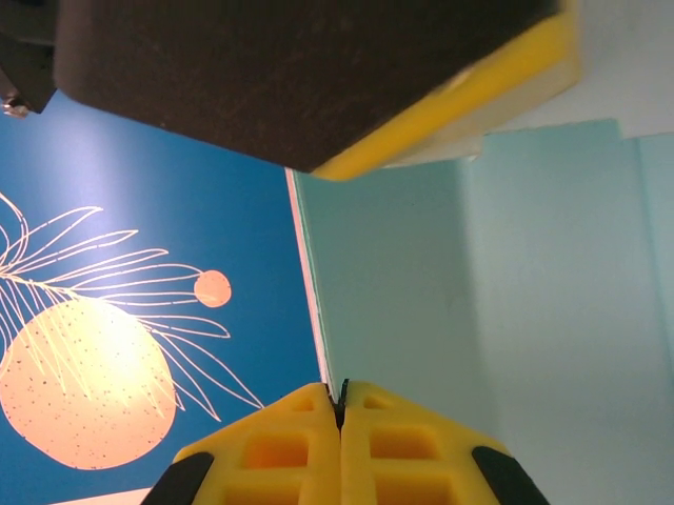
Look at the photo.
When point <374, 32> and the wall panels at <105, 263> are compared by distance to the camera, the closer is point <374, 32>.
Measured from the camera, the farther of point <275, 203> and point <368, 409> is point <275, 203>.
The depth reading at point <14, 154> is 0.385 metres.
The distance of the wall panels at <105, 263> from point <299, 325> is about 0.197 metres.
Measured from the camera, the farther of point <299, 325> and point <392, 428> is point <299, 325>.
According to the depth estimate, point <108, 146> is 0.388 metres from the camera.
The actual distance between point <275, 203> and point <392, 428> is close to 0.342 metres.
